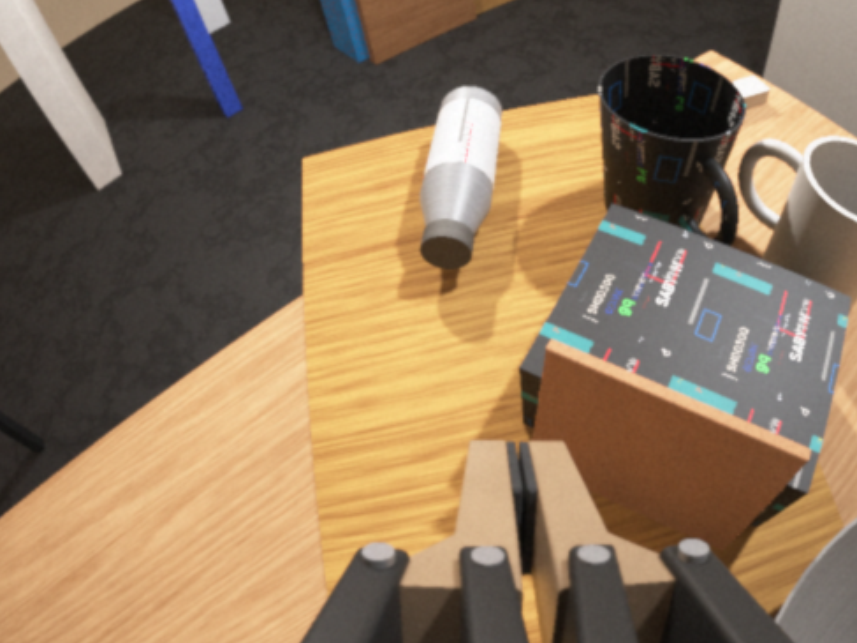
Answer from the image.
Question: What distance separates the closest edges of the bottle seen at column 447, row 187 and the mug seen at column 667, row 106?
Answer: 6.8 cm

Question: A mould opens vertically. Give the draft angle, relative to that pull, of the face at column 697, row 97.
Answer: 5°

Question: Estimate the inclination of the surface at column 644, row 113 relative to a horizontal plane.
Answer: 85°

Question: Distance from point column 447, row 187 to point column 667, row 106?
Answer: 15.1 cm

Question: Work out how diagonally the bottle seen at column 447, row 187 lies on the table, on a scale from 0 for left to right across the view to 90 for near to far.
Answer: 81°

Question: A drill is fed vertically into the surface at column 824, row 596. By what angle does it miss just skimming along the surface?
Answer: 49°

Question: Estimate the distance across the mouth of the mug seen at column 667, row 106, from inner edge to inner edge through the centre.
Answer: 8.1 cm

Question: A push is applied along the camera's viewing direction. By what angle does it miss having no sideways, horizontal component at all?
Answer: 34°

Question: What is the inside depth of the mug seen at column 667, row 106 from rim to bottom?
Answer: 8.5 cm

